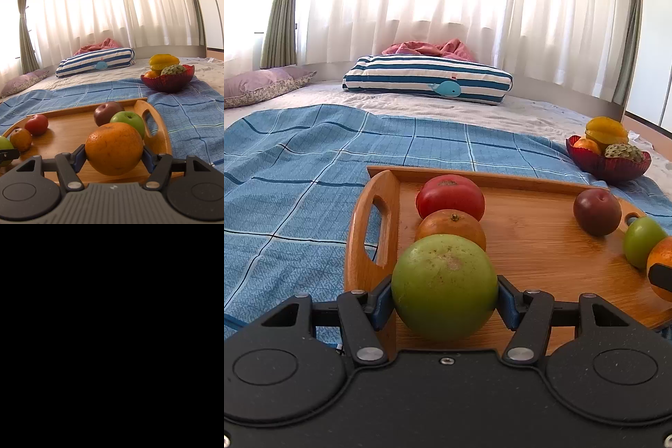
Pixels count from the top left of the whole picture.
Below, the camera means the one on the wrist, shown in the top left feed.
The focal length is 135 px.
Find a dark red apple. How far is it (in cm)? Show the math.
Pixel: (106, 112)
Opposite edges: (94, 121), (118, 102)
Apparent size = sqrt((118 - 94)^2 + (121 - 102)^2) = 31 px
True size: about 6.1 cm
Distance = focal length * true size / apparent size = 135 * 6.1 / 31 = 26.6 cm
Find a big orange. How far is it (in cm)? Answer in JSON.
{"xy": [114, 148], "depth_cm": 10.6}
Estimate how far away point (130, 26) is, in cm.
130.0
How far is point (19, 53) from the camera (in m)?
1.331
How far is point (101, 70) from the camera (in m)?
1.046
